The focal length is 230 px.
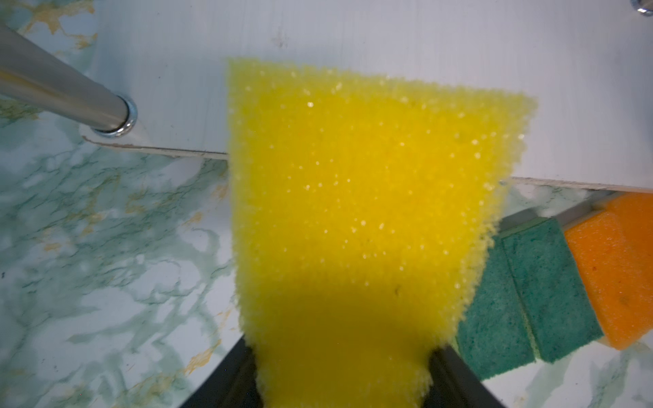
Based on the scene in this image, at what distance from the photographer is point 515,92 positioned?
19.9 centimetres

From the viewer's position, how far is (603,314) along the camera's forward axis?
22.9 centimetres

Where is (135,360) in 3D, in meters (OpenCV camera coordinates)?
(-0.179, 0.139, 0.198)

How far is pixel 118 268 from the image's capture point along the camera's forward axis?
0.676 feet

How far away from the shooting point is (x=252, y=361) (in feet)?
0.227

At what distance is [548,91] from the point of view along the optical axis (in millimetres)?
203

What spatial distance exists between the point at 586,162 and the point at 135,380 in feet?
1.398

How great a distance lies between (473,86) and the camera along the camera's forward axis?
7.68 inches

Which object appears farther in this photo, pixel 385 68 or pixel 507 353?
pixel 507 353

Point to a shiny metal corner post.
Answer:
(64, 95)

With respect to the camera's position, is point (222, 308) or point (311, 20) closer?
point (311, 20)

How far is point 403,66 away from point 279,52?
0.101 metres

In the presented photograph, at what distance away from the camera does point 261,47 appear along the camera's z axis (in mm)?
179

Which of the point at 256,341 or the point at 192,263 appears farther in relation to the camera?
the point at 192,263

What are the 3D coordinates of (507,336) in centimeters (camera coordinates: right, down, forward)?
(15.8, 13.1, 21.7)

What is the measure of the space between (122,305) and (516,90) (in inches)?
15.32

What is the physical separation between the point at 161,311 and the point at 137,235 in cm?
6.9

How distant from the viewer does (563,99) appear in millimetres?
203
